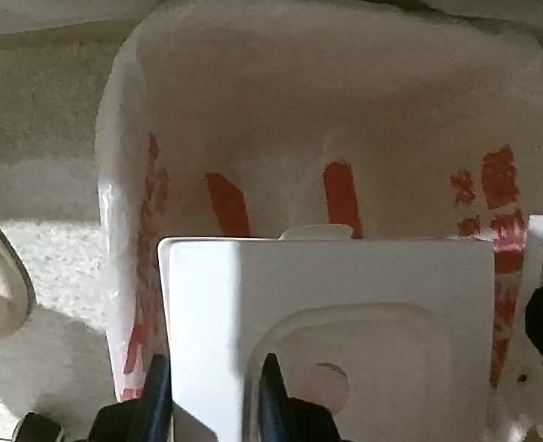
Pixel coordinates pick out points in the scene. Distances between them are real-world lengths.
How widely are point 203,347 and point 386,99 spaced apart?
0.22 m

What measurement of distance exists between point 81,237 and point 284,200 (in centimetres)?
18.4

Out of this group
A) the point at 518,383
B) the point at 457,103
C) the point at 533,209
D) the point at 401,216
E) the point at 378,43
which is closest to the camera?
the point at 518,383

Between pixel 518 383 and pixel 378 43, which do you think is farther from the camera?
pixel 378 43

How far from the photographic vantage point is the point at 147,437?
79mm

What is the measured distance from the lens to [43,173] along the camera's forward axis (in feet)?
1.22

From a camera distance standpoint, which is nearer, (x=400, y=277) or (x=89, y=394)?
(x=400, y=277)

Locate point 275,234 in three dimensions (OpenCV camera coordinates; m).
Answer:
(0.003, 0.010, 0.357)

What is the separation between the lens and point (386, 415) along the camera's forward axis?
0.383 ft

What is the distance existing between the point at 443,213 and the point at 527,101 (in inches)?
4.80

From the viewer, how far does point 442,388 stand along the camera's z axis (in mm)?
120

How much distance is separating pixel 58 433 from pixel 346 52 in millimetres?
410

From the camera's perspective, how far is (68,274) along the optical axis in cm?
38.2

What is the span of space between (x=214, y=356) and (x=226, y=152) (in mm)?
242

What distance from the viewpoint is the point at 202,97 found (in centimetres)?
24.2

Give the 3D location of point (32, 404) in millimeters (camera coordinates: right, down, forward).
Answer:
(-236, 182, 383)

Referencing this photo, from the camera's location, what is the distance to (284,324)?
0.352 feet

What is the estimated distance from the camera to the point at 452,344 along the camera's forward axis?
120 millimetres

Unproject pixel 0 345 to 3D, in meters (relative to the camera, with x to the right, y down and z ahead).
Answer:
(-0.262, 0.119, 0.375)

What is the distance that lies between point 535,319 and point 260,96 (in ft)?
0.65

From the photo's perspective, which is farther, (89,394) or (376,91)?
(89,394)

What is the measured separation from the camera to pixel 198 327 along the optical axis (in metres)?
0.10

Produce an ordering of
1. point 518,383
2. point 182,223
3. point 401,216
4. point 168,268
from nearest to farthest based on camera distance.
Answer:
point 168,268, point 518,383, point 182,223, point 401,216
